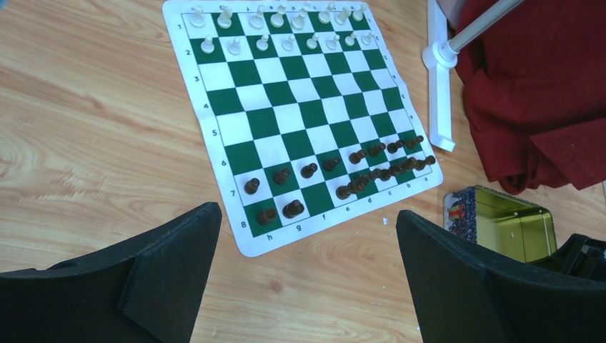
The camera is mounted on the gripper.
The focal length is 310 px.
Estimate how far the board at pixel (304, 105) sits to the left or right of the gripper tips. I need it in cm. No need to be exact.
left 1 cm

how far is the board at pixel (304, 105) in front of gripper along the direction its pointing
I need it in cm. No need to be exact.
approx. 26 cm

